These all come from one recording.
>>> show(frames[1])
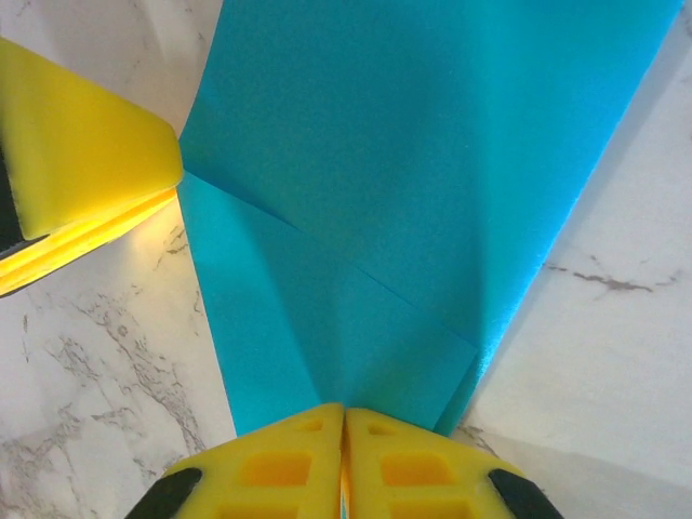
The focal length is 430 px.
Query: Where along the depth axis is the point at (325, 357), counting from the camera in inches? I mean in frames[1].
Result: The point at (325, 357) sits about 3.7 inches away.
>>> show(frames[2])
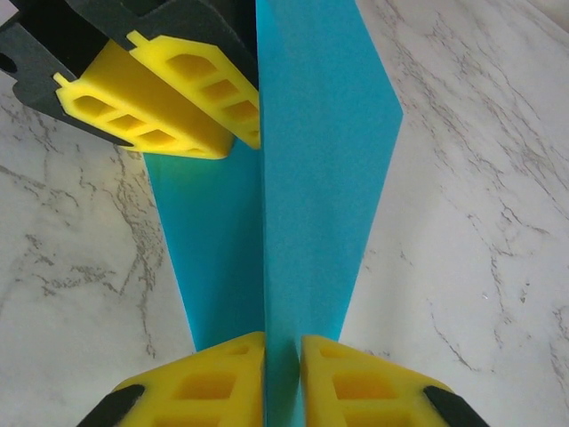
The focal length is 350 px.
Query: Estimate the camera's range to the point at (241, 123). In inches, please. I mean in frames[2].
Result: 4.3 inches, roughly.
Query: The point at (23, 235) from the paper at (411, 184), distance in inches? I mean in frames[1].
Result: About 2.7 inches.
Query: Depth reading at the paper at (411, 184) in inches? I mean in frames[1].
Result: 3.2 inches.
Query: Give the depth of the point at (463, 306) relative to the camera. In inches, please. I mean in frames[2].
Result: 5.5 inches, roughly.
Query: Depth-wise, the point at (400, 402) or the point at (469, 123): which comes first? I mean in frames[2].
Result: The point at (400, 402), by the look of it.
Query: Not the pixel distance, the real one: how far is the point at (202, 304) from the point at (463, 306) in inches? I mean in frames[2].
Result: 4.1 inches
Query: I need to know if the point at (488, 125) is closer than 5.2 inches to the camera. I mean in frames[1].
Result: Yes
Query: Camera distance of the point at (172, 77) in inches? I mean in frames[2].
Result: Somewhere near 3.5 inches.
